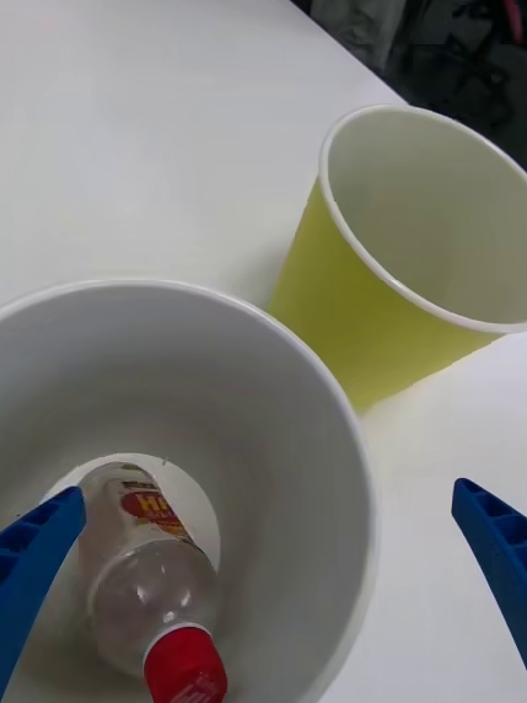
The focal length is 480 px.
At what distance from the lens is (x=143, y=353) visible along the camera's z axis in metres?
0.28

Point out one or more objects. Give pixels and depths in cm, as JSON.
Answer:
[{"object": "plastic bottle", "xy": [146, 605], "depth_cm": 21.5}]

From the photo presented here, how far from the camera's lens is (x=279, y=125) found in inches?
26.49

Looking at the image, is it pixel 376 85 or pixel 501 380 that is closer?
pixel 501 380

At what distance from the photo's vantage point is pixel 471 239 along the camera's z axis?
432 millimetres

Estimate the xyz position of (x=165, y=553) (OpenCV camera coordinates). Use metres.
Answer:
(-0.048, 0.098, 0.233)

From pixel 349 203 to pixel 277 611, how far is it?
1.138 ft

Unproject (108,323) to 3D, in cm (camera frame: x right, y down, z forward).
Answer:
(-8.1, -1.5, 25.6)

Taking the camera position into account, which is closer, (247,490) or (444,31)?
(247,490)

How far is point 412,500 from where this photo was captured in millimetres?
480

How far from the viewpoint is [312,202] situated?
1.128 ft

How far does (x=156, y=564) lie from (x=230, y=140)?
0.55m

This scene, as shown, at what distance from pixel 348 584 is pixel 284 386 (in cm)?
10.5

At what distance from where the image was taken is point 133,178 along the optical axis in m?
0.56

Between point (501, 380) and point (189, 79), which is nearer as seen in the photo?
point (501, 380)

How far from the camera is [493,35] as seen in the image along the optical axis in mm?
2185

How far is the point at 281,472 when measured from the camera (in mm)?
294

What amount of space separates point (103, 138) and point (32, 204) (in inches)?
5.20
